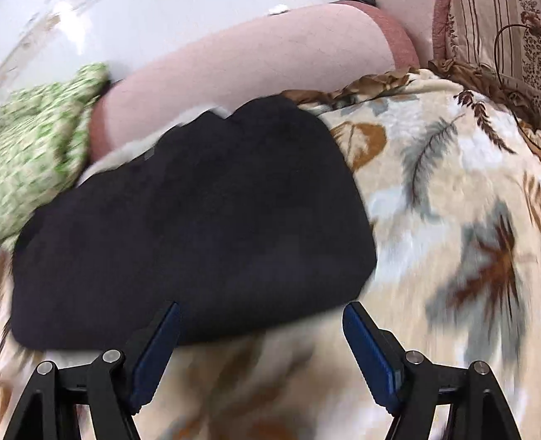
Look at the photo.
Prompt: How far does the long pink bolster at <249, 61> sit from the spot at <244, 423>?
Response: 536 mm

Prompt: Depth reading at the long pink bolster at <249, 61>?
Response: 422 mm

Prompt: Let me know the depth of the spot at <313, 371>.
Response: 170 mm

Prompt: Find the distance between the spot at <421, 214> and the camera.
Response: 229 mm

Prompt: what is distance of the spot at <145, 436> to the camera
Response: 148 mm

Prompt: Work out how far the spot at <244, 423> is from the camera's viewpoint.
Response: 152 mm

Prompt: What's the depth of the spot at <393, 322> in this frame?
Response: 176 mm

